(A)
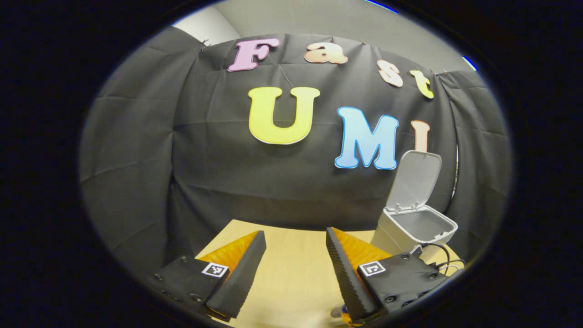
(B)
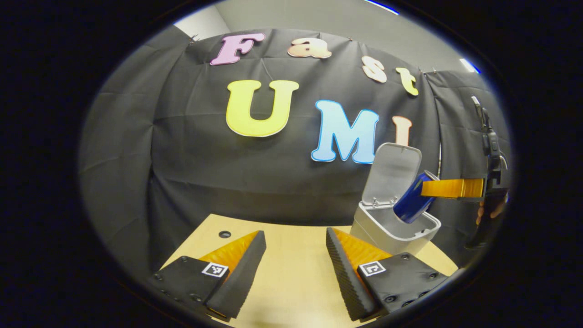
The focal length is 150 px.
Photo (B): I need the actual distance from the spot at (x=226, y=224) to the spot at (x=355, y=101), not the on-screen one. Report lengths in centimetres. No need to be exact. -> Roughly 97 centimetres.
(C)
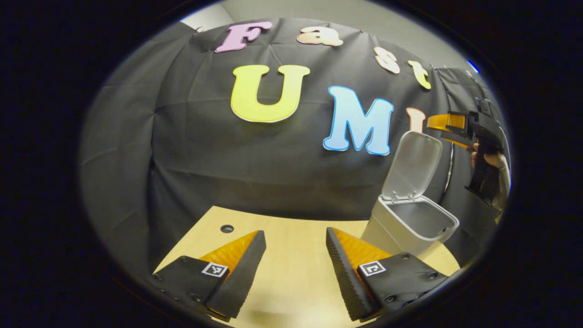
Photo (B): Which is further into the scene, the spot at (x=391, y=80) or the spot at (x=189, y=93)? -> The spot at (x=391, y=80).
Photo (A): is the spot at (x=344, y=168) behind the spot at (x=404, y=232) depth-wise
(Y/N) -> Y.
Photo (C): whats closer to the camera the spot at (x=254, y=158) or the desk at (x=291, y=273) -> The desk at (x=291, y=273).
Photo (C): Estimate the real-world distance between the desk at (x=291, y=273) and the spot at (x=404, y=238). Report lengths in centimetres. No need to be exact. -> Roughly 34 centimetres.
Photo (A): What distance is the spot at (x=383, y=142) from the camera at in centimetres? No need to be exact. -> Roughly 66 centimetres.
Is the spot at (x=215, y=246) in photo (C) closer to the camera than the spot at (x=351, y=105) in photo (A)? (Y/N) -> Y.
